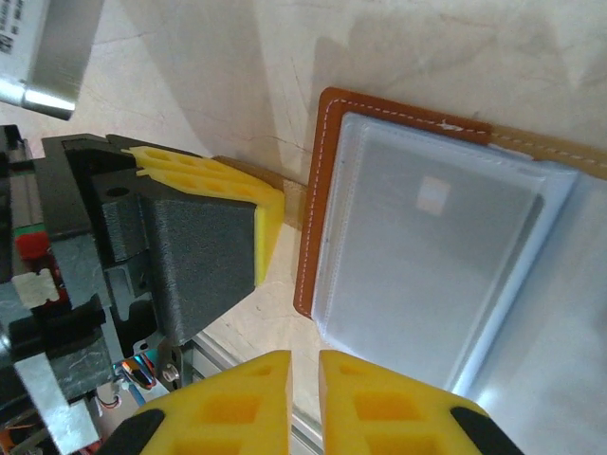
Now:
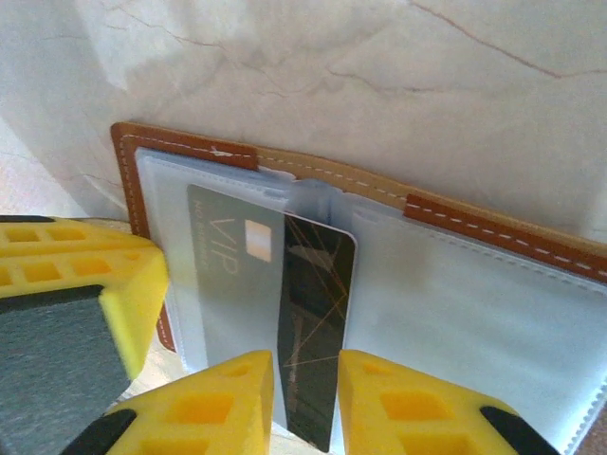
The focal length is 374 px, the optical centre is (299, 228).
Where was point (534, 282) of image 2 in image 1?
out of view
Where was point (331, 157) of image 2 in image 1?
[590, 148]
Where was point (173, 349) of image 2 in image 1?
[307, 315]
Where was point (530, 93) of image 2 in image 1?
out of view
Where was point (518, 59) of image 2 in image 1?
out of view
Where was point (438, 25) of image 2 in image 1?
out of view
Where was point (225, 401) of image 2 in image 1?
on the gripper
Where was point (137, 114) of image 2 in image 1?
[361, 84]
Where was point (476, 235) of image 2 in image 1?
out of view
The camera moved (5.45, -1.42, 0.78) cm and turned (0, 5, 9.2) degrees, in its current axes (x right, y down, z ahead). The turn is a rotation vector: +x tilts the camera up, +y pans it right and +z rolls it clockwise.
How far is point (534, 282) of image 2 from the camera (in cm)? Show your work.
Same point in image 1: out of view, so can't triangulate
Depth ≈ 7.0 cm
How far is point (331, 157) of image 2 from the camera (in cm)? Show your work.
Same point in image 1: (590, 148)
Lens distortion: small
Without the rotation = (590, 148) rotated by (0, -5, -9.2) degrees = (526, 112)
Parallax in x = 526 - 331 = 195 px
Pixels from centre = 526 - 299 = 227 px
Depth = (focal length · move right - pixels from centre · move ahead) / parallax = (374 · 5.45 - 227 · 0.78) / 195 = (2038.3 - 177.06) / 195 = 1861.24 / 195 = 9.5 cm
